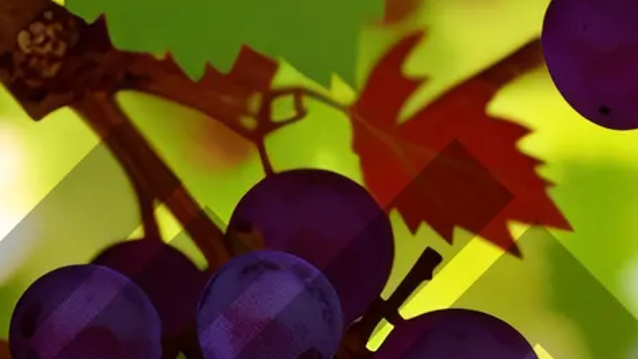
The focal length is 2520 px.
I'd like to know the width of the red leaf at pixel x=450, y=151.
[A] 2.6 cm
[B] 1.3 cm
A
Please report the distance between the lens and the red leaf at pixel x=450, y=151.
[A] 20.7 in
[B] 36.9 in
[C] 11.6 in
C
